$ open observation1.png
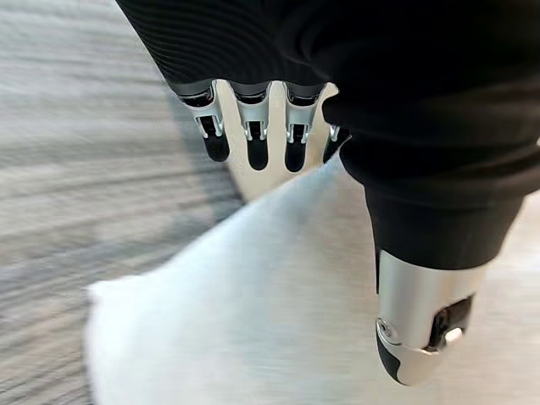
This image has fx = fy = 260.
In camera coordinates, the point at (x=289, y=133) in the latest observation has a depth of 16.1 centimetres.
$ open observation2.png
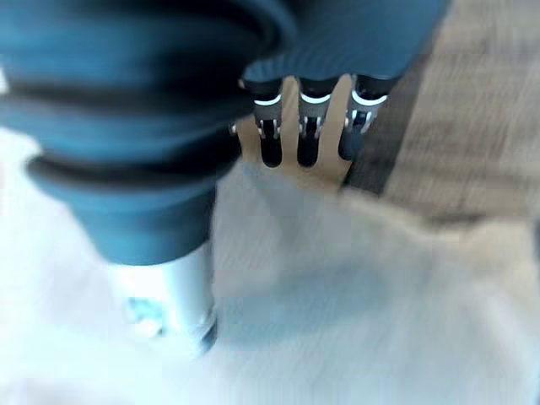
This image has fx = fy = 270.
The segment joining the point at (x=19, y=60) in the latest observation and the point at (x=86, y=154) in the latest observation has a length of 1.7 centimetres.
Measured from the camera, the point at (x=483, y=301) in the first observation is 14.8 centimetres away.
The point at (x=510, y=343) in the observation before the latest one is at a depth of 13.6 centimetres.
